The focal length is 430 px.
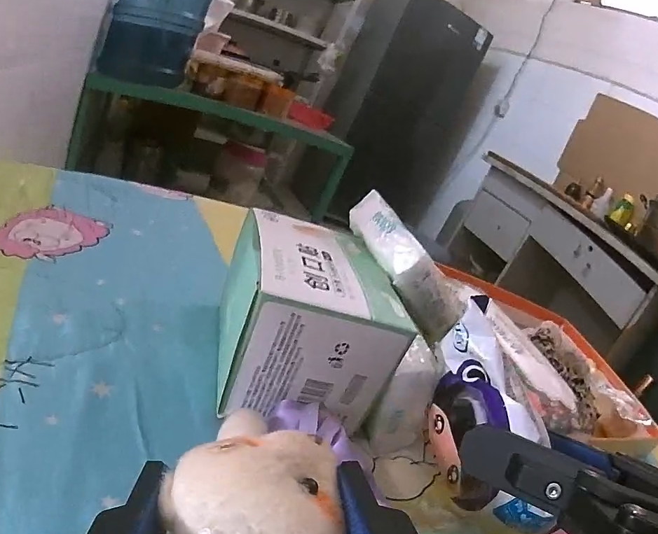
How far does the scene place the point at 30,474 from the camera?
0.104 m

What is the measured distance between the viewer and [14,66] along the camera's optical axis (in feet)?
1.281

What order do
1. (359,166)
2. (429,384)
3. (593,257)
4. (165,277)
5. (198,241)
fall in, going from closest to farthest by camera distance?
(429,384), (165,277), (198,241), (593,257), (359,166)

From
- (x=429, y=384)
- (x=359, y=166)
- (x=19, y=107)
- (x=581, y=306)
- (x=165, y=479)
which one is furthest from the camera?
(x=359, y=166)

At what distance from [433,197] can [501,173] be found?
1.125 m

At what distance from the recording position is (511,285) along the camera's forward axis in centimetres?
149.5

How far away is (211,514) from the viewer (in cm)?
8.1

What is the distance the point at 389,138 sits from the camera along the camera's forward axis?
237.9 cm

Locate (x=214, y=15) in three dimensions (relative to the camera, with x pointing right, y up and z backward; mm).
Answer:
(-370, 968, -1390)

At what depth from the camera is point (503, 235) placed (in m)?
1.519

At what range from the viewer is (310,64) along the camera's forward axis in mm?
2349

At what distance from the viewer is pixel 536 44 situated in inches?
84.05

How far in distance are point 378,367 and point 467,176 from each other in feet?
8.249

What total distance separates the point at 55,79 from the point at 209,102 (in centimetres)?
53.7

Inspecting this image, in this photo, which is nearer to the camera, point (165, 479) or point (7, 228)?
point (165, 479)

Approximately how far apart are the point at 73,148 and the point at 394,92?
1.720 meters

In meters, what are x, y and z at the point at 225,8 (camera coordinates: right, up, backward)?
(-0.328, 1.005, -1.399)

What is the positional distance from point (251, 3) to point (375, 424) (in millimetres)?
2440

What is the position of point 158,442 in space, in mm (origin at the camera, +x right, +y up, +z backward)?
(-63, -65, -143)

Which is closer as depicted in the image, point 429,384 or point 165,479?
point 165,479

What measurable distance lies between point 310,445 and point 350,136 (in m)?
2.312

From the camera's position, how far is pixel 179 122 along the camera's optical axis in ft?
6.080

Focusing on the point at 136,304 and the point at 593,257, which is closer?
the point at 136,304
